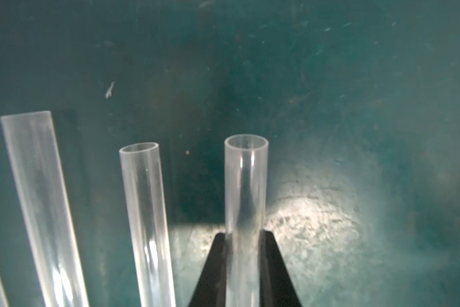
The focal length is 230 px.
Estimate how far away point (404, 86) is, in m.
0.099
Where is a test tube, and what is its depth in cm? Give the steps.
Location: (138, 155)
Endpoints: (131, 238), (168, 234)
Apparent size = sqrt((168 - 131)^2 + (238 - 234)^2) = 37 px
Physical size ≈ 1.6 cm
Depth = focal length * physical size / apparent size = 230 * 1.6 / 37 = 9.9 cm
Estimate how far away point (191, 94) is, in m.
0.097
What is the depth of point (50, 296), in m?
0.104
